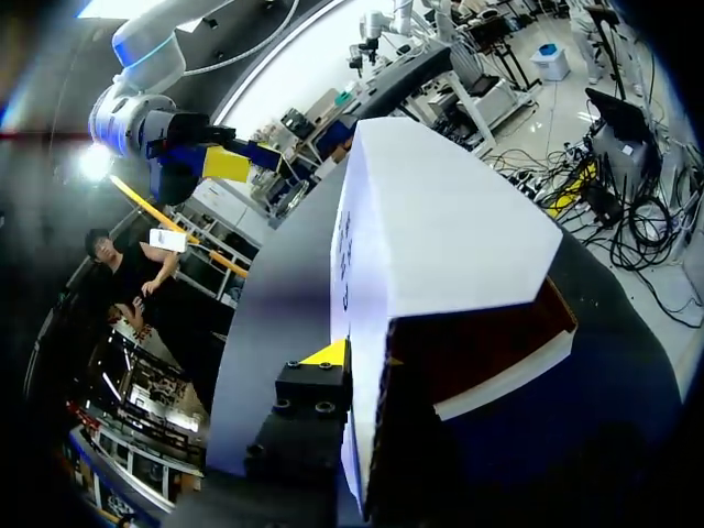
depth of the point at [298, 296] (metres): 0.34
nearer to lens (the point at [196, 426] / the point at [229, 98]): point at [196, 426]
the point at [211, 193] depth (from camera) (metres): 3.74
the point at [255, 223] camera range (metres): 4.24
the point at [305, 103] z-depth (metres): 3.77
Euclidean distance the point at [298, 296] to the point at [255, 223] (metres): 4.37
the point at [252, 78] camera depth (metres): 3.24
